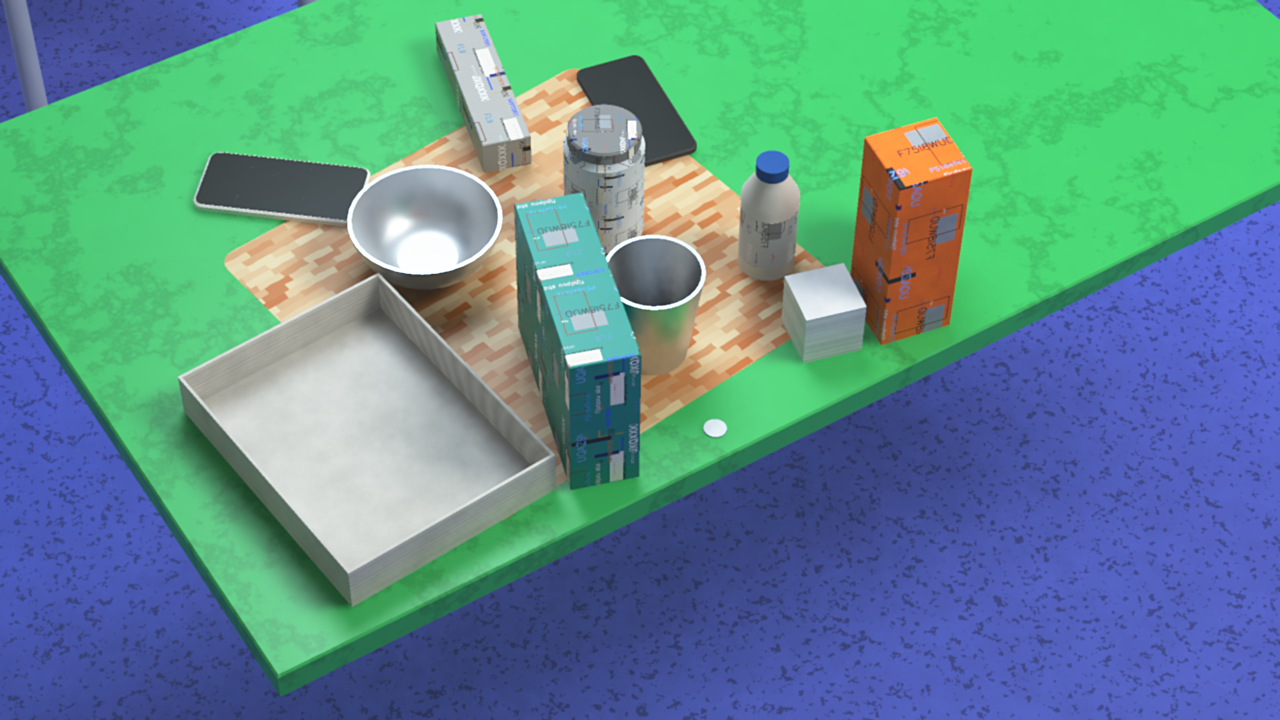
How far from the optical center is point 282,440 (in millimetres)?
2247

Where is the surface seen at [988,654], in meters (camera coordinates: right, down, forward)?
(0.401, 0.339, 2.981)

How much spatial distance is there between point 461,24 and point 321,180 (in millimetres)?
233

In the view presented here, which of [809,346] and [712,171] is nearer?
[809,346]

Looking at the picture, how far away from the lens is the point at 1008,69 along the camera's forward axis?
101.91 inches

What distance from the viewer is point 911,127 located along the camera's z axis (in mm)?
2240

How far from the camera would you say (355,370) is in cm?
230.3

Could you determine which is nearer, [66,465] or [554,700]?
[554,700]

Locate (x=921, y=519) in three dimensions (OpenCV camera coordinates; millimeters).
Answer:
(338, 192, 3113)

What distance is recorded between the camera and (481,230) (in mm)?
2398

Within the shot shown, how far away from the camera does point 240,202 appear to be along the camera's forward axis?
2436 mm

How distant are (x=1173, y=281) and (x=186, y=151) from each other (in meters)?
1.446

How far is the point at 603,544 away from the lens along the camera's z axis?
121.34 inches

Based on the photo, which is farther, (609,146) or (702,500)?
(702,500)

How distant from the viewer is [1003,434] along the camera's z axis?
3.205 m

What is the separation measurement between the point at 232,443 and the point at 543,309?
0.288 m

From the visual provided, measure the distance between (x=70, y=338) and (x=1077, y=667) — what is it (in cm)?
125.6
